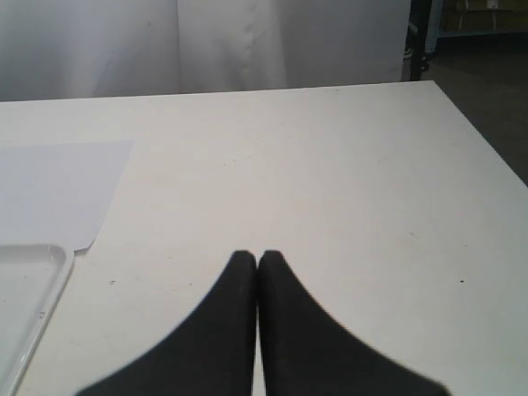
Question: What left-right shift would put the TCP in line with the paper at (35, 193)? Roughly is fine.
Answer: left by 22 centimeters

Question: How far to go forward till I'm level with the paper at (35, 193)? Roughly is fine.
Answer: 34 centimeters

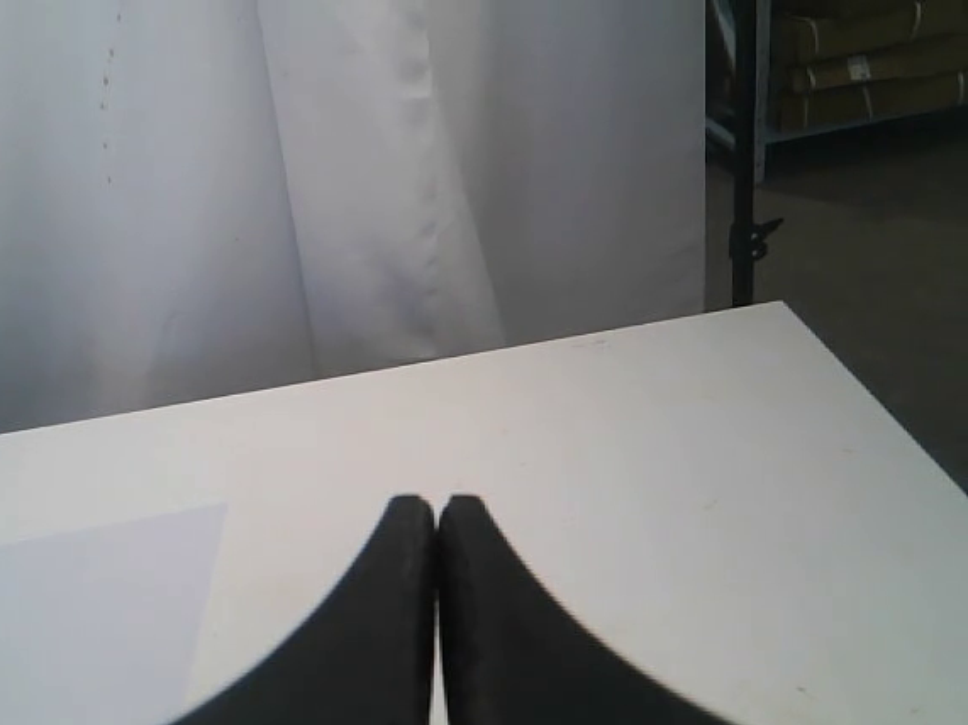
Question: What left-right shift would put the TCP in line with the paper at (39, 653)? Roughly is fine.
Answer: left by 21 centimeters

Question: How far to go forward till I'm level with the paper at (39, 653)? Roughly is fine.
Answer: 28 centimeters

